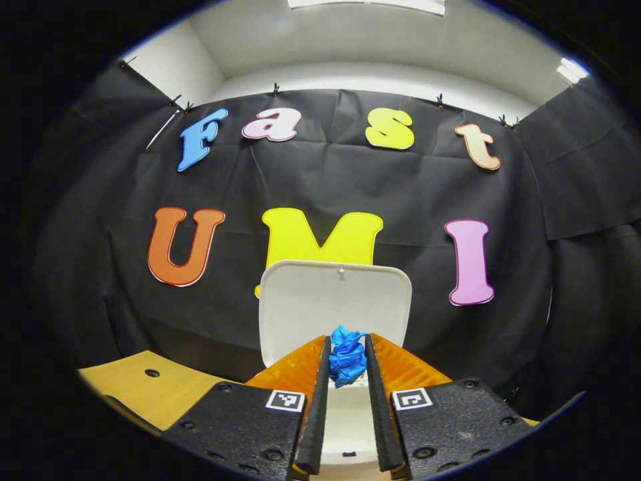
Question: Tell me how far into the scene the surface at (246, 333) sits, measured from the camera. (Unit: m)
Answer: About 0.503 m

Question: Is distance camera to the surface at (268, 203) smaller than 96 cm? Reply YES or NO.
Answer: YES

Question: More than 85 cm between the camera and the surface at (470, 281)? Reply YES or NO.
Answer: NO

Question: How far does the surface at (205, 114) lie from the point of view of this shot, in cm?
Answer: About 68.1 cm

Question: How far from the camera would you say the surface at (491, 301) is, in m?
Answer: About 0.490 m

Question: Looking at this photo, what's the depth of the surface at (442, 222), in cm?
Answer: About 58.1 cm

